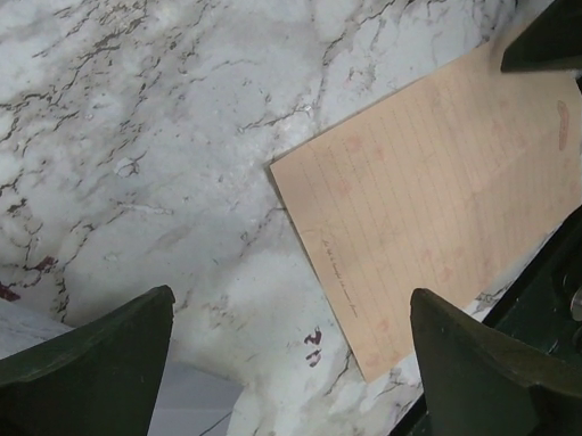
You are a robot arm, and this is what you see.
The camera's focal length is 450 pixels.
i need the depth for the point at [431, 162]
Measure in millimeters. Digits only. 243
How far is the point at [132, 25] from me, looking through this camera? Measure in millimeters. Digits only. 168
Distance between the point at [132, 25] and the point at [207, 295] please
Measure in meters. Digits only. 0.110
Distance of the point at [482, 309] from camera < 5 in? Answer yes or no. no
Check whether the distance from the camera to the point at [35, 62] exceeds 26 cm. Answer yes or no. no
